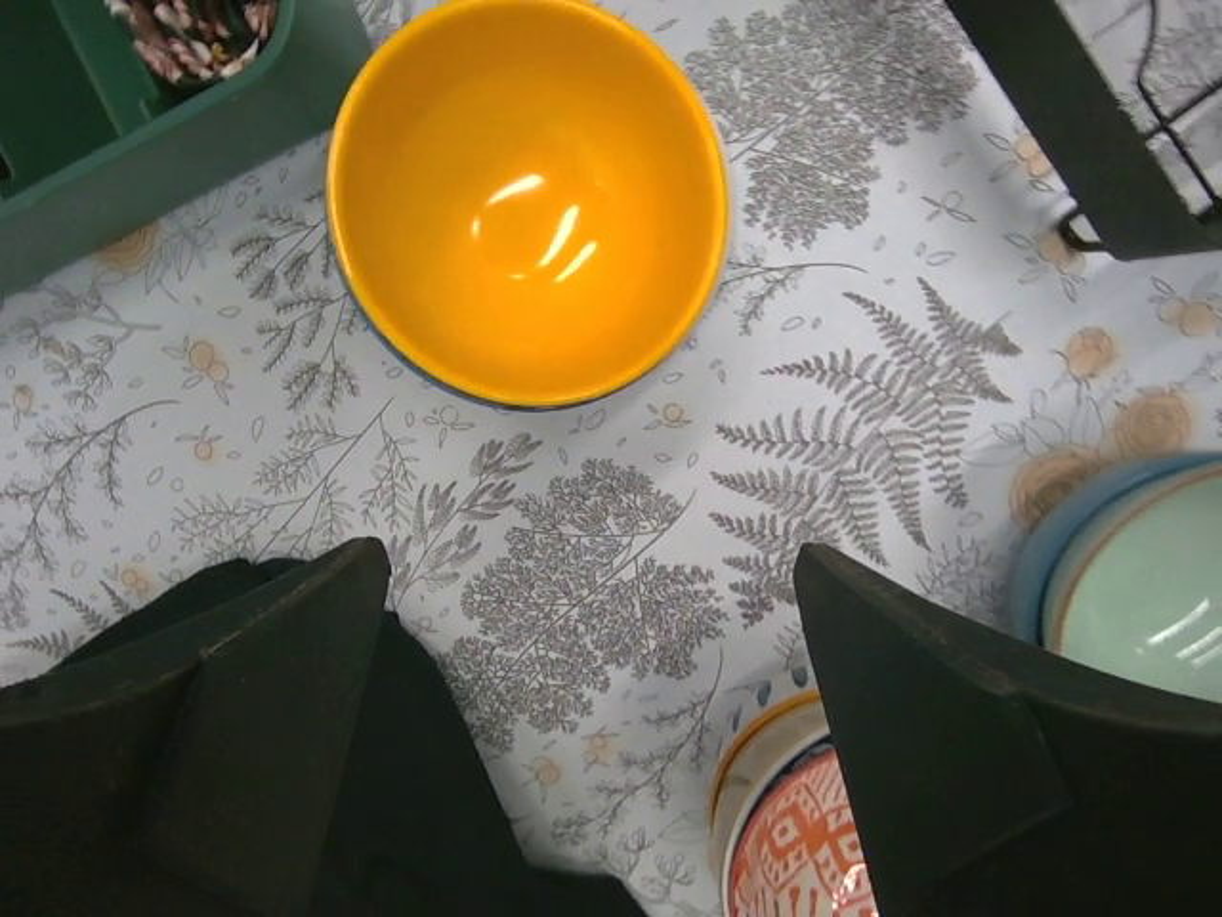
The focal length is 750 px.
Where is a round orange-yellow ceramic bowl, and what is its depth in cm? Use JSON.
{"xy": [527, 195], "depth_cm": 23.7}
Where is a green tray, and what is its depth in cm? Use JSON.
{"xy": [100, 119], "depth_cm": 30.2}
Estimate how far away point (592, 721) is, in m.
0.344
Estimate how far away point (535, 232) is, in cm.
23.9
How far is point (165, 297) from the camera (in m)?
0.321
